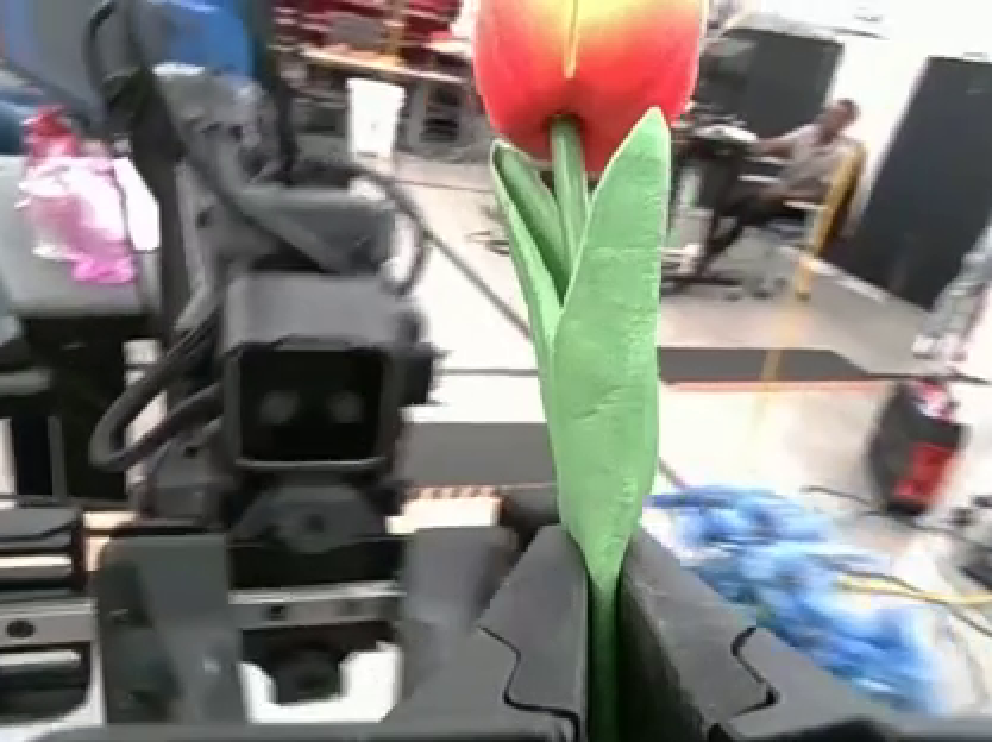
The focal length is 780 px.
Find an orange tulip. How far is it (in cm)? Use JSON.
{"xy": [586, 60], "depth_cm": 11.6}
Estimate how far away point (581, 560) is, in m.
0.095
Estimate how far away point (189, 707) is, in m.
0.178
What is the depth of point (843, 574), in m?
0.331
